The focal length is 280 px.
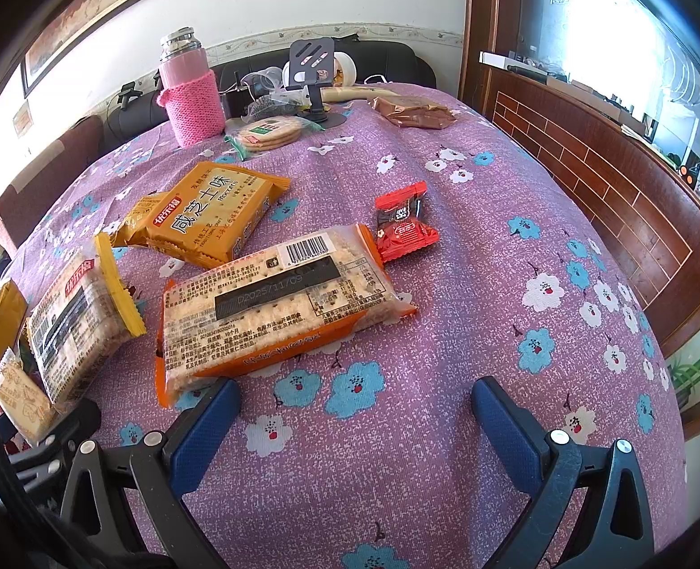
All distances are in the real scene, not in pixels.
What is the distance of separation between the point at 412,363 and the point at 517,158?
0.762 ft

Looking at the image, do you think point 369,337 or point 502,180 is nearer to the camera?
point 369,337

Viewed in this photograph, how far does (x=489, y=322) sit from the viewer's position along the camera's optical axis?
0.386 ft

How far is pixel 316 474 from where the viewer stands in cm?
8.4

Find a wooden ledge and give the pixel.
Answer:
(594, 171)

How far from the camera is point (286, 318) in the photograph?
11.0 cm

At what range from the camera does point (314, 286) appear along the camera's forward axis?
119mm

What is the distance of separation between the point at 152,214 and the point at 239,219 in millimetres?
61

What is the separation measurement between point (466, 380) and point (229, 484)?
4.21 inches

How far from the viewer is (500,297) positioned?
126 mm

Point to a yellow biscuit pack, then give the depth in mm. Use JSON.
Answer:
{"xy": [209, 211], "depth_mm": 151}

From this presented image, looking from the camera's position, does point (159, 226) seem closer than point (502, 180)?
Yes

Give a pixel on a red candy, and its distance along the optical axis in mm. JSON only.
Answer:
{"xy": [404, 225], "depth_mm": 145}

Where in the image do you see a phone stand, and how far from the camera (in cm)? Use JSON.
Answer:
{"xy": [312, 68], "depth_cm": 26.2}

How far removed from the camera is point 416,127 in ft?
0.902

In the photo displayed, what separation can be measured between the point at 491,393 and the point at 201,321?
12.1cm

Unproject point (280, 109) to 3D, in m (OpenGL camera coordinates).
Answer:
(-0.093, 0.236, -0.307)

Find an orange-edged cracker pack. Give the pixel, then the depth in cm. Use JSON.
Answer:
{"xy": [276, 306], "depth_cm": 11.4}

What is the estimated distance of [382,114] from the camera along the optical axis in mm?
301

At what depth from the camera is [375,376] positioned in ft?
0.356

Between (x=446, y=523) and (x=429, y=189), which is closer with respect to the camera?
(x=446, y=523)

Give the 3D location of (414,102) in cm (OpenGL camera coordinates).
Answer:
(7.6, 22.0, -27.4)

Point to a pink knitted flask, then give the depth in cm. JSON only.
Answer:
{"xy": [191, 99], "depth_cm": 25.3}
